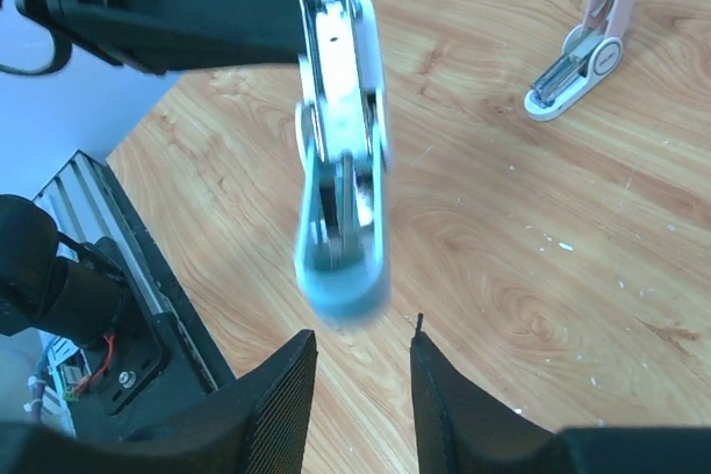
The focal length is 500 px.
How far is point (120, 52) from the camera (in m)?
0.179
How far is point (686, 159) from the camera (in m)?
0.276
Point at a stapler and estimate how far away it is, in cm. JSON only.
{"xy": [590, 58], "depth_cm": 30.7}
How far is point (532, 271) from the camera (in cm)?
29.1
